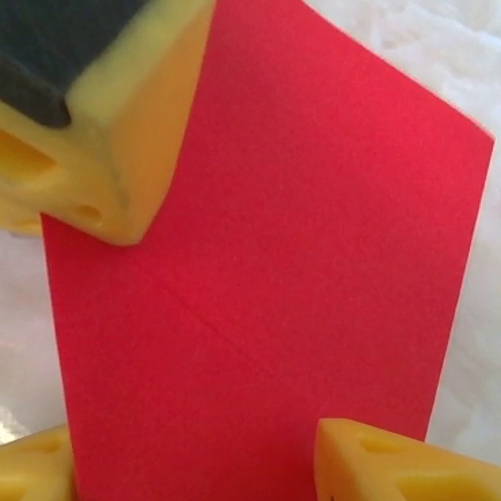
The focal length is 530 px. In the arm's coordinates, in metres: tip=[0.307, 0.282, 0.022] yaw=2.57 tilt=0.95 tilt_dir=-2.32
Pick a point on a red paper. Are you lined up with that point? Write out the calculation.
Red paper: pixel (285, 298)
Going straight down, the gripper lands at: (215, 445)
Gap right in the image: about 0.017 m
Gap up in the image: about 0.031 m
Image right, in the arm's axes = (cos(yaw), sin(yaw)) = (cos(2.57), sin(2.57)) = (-0.841, 0.541)
Image up, in the arm's axes = (-sin(yaw), cos(yaw)) = (-0.541, -0.841)
Move = gap right * image right + gap up * image up = 0.017 * (-0.841, 0.541) + 0.031 * (-0.541, -0.841) = (-0.031, -0.017) m
Goal = tip + move = (0.307, 0.282) + (-0.031, -0.017) = (0.276, 0.265) m
Length of the move = sqrt((-0.031)^2 + (-0.017)^2) = 0.035 m
Lined up (within 0.02 m)? 0.035 >= 0.02, so no
